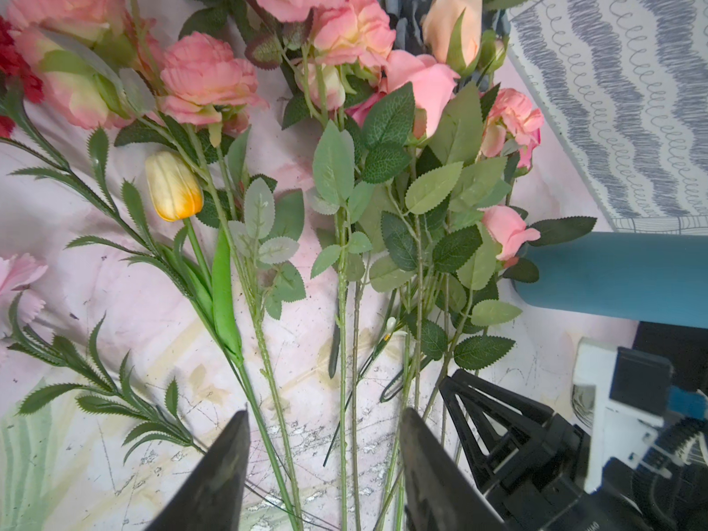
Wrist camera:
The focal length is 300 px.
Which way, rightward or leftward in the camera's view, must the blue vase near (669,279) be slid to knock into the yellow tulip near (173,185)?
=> leftward
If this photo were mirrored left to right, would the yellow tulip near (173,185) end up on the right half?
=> yes
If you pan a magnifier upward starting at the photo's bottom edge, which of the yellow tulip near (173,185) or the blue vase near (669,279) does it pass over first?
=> the blue vase
